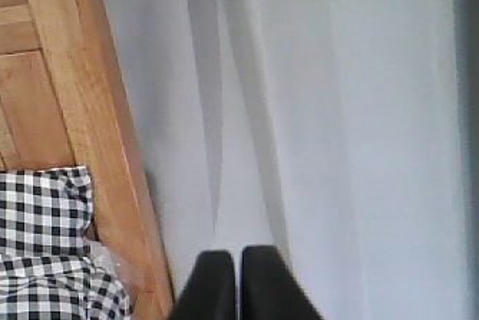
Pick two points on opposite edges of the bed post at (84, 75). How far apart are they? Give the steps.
Actual size ≈ 7.3 cm
Opposite edges: (54, 83), (118, 67)
Size in the image = √((118 − 54)² + (83 − 67)²) = 66 px
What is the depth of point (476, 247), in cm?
111.9
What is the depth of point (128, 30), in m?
0.884
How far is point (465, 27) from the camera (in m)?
0.949
